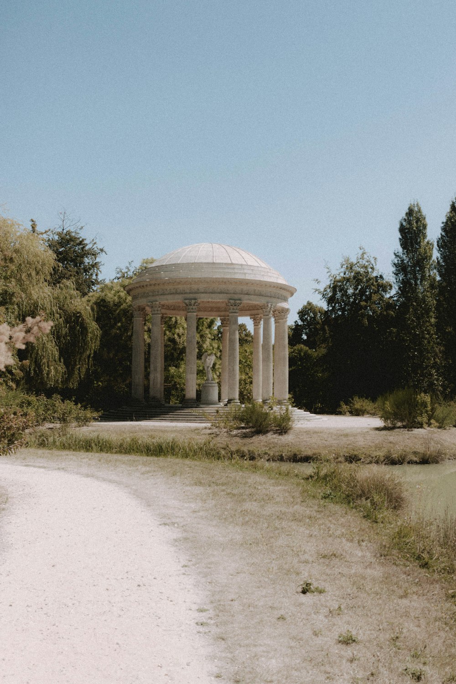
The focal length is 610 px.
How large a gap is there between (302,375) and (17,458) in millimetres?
40192

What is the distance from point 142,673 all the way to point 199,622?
1491 mm

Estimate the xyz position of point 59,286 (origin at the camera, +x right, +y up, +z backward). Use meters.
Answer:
(-10.83, 3.59, -38.91)

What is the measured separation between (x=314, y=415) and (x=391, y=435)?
13730 millimetres

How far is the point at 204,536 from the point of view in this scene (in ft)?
38.1

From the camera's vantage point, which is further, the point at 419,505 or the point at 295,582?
the point at 419,505

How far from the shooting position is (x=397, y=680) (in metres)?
6.34

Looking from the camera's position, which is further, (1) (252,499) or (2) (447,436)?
(2) (447,436)

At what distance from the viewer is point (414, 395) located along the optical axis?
32.3 metres

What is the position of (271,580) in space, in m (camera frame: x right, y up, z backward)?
(0.66, -3.66, -9.27)

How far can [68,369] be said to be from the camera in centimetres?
3806

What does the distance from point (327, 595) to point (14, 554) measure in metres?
5.26

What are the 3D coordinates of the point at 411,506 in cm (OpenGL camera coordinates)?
(458, -410, -1509)

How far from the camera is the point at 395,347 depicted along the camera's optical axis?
53.6 metres

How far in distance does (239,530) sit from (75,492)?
538cm

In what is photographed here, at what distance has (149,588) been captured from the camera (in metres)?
8.68

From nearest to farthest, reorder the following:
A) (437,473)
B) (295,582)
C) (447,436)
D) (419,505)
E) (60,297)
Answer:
(295,582)
(419,505)
(437,473)
(447,436)
(60,297)

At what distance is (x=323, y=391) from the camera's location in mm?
58344

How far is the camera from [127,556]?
33.4 ft

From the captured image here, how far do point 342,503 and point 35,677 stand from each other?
1050 cm

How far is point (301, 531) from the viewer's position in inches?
482

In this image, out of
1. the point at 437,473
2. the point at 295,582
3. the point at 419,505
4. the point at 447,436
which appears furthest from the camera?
the point at 447,436

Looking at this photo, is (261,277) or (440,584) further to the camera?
(261,277)
